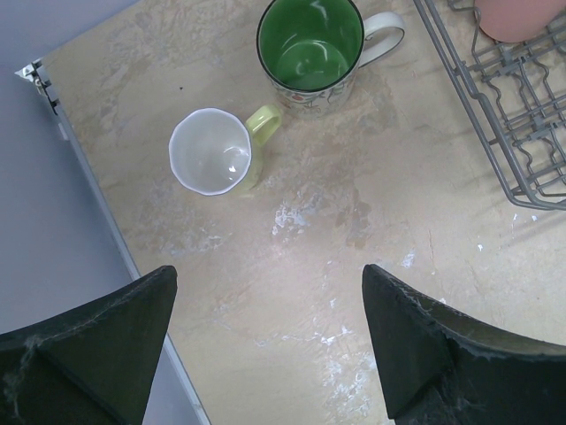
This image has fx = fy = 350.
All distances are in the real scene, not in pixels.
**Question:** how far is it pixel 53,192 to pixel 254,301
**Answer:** 28.8 centimeters

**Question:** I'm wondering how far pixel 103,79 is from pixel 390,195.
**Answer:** 40.6 centimeters

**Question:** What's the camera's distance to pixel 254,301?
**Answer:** 44.4 centimeters

